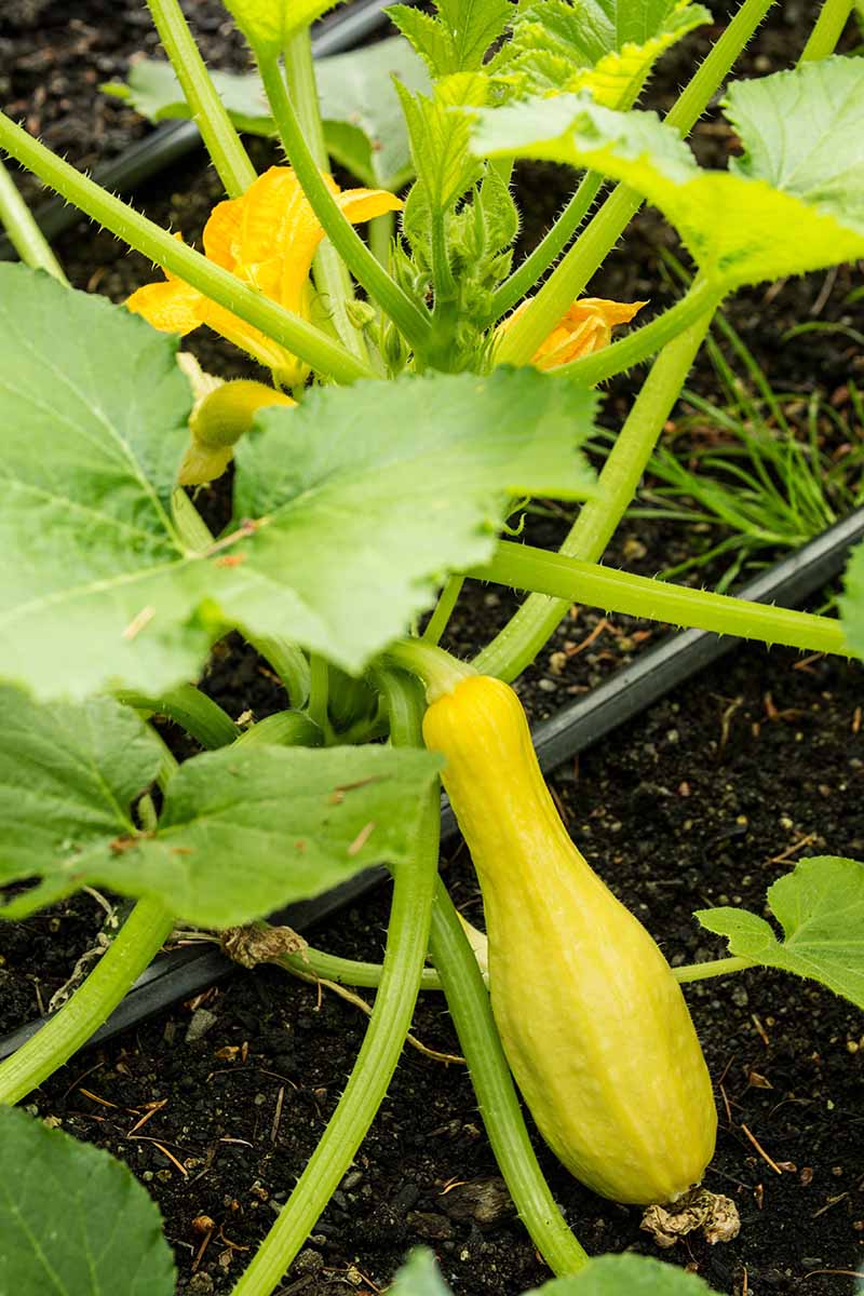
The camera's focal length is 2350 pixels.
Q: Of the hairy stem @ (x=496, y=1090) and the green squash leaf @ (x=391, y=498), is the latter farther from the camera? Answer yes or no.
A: no
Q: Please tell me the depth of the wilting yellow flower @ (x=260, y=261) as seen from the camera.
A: approx. 93.1 cm
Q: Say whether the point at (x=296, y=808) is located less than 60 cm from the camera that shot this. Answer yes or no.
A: no
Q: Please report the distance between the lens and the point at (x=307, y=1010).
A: approx. 103.4 cm
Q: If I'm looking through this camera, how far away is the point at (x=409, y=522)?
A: approx. 74.7 cm
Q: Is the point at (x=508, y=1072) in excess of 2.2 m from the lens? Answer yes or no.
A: no
